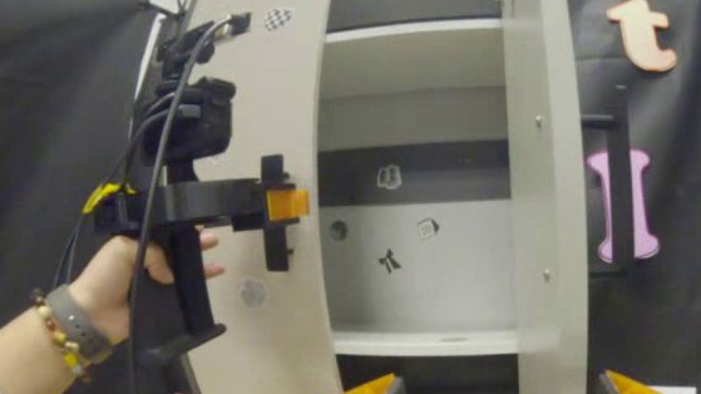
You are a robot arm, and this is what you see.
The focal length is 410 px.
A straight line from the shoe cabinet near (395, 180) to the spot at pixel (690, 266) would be 777 mm long.
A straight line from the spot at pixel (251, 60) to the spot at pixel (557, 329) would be 529 mm long.
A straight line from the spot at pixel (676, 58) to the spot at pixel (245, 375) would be 1269 mm long.
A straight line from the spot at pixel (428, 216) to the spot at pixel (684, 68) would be 837 mm long.
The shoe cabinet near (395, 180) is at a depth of 754 mm.
